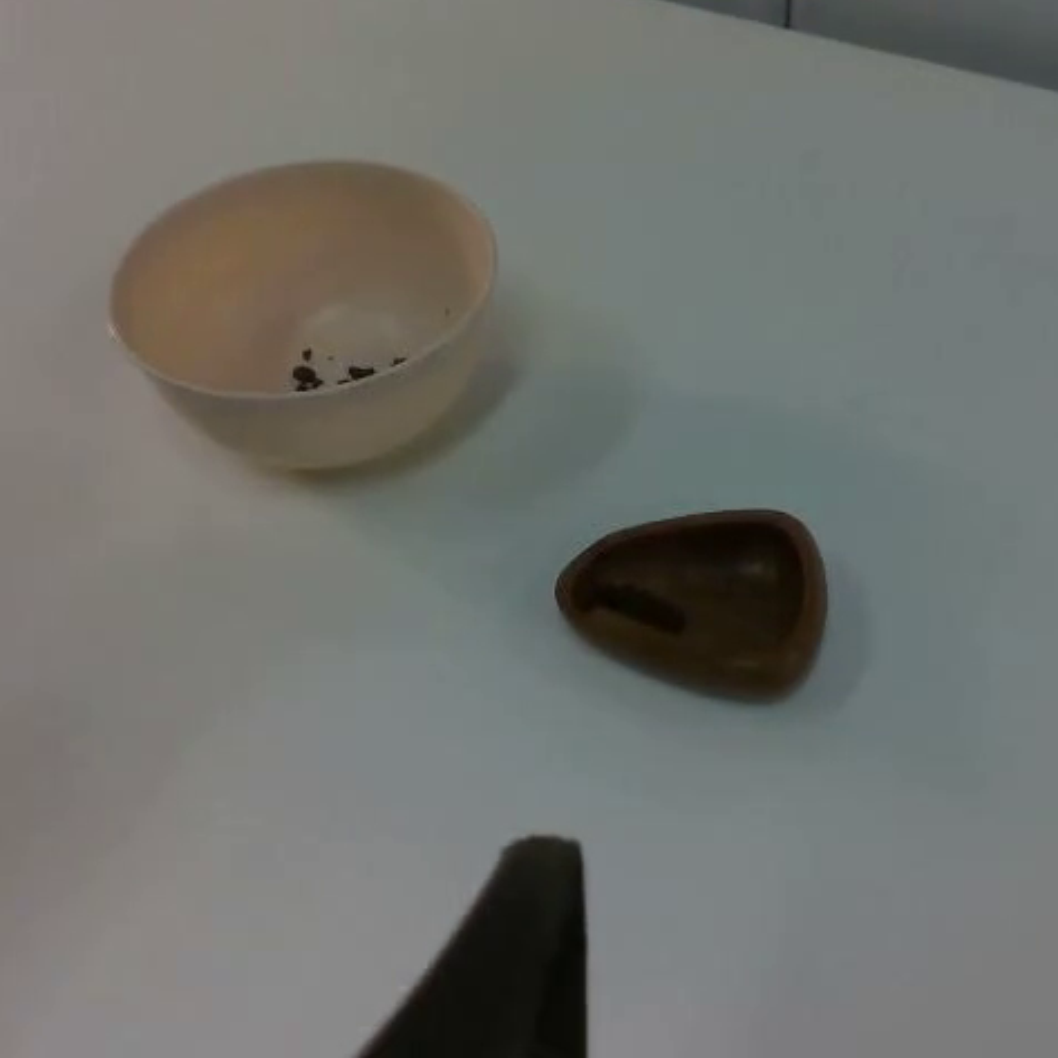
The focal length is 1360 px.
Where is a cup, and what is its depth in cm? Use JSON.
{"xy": [730, 600], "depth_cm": 49.3}
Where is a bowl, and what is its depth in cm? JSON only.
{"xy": [332, 408], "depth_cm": 48.6}
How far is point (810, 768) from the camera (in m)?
0.45
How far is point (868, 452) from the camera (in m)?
0.55
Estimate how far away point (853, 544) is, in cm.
51.6
